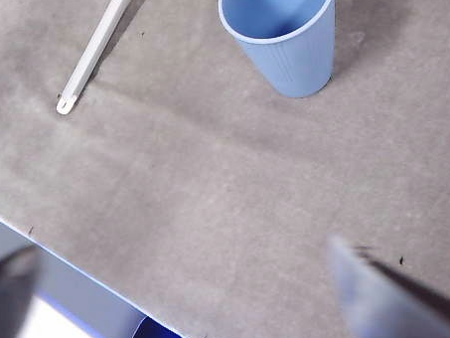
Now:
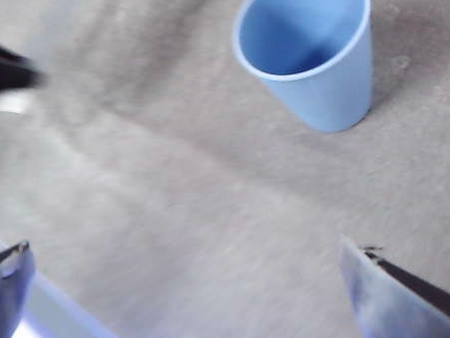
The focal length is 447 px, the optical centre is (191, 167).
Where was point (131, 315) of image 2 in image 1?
[121, 264]
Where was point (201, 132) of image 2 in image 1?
[181, 100]
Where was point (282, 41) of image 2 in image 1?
[258, 15]
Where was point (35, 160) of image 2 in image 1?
[17, 129]
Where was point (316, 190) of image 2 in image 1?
[286, 146]
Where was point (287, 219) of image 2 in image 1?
[262, 172]
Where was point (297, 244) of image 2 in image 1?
[271, 192]
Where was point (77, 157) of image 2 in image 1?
[61, 125]
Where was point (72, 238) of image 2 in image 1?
[59, 199]
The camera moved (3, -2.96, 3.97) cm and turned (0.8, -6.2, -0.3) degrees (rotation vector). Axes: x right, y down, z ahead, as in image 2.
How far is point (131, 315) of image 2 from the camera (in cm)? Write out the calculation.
In image 1: (121, 264)
Lens distortion: small
Corrected for the turn = (121, 264) rotated by (-0.8, 6.2, 0.3) degrees = (169, 269)
Parallax in y = 269 - 315 = -46 px
Pixels from centre = 269 - 167 = 102 px
Depth = (focal length × move down - pixels from centre × move ahead) / parallax = (447 × (-2.96) - 102 × 3.97) / (-46) = (-1323.12 - 404.94) / (-46) = -1728.06 / (-46) = 37.6 cm
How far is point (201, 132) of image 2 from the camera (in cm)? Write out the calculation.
In image 1: (181, 100)
Lens distortion: small
Corrected for the turn = (181, 100) rotated by (-0.8, 6.2, 0.3) degrees = (230, 106)
Parallax in x = 230 - 201 = 29 px
Pixels from centre = 230 - 191 = 39 px
Depth = (focal length × move right - pixels from centre × move ahead) / parallax = (447 × 3 - 39 × 3.97) / 29 = (1341 - 154.83) / 29 = 1186.17 / 29 = 40.9 cm
